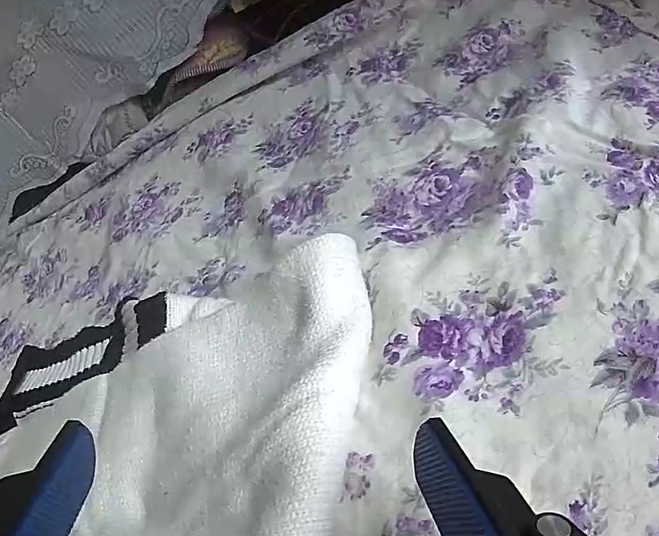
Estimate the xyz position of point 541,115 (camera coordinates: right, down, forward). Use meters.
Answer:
(0.113, -0.079, 0.236)

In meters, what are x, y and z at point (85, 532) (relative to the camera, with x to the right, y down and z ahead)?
(-0.097, 0.109, 0.166)

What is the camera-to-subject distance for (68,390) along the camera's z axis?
250 millimetres

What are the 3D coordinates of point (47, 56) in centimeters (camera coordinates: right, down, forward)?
(-37.3, -29.9, 55.5)

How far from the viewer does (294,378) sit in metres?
0.176

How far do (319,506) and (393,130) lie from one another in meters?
0.243

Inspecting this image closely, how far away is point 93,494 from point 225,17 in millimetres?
578

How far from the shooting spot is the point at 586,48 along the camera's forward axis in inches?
10.87

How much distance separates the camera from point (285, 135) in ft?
1.259

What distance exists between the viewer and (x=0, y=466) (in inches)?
8.82

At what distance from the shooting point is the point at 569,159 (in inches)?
8.39

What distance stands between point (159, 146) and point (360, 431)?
0.407 meters

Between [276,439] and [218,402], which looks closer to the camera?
[276,439]

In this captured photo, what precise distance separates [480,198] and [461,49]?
0.588 ft

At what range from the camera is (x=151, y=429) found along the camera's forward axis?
195mm

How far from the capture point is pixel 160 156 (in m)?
0.451

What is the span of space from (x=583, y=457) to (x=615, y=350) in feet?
0.122

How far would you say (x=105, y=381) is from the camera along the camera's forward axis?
0.778ft

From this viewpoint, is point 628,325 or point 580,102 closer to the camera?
point 628,325

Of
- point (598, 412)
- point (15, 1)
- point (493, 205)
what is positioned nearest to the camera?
point (598, 412)

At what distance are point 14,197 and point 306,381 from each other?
0.720 m

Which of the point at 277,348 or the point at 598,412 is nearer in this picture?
the point at 598,412

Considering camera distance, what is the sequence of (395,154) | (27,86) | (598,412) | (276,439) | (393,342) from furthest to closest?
1. (27,86)
2. (395,154)
3. (393,342)
4. (276,439)
5. (598,412)
